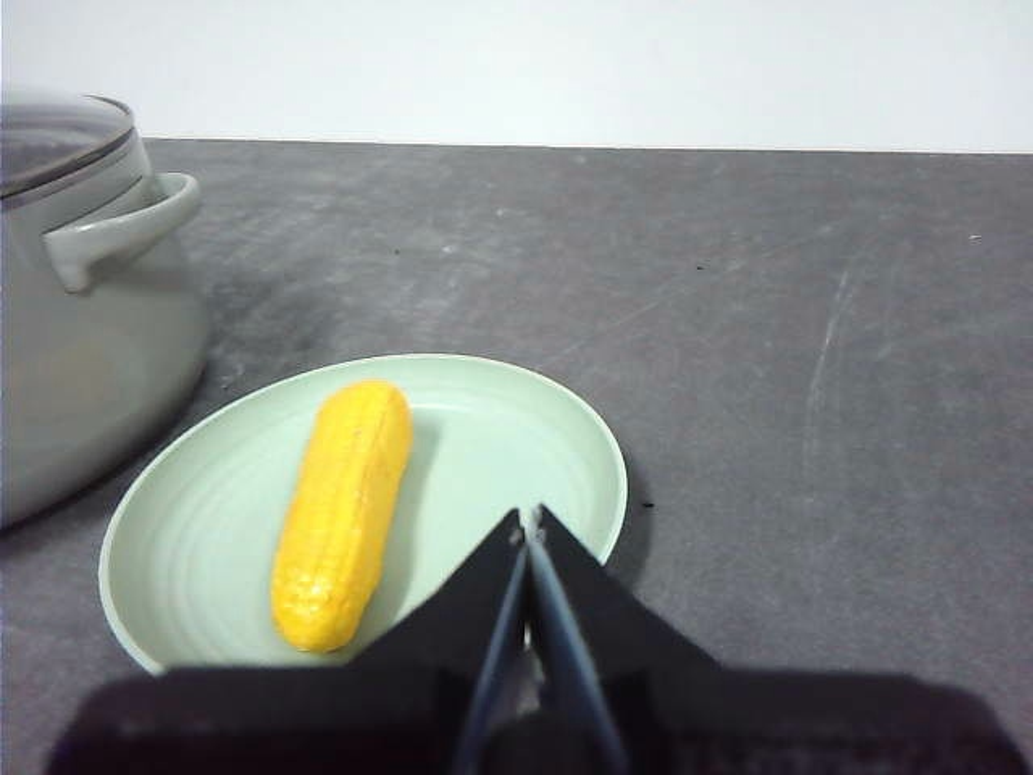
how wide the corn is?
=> around 1.4 inches
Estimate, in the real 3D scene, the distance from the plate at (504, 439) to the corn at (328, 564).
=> around 4.6 inches
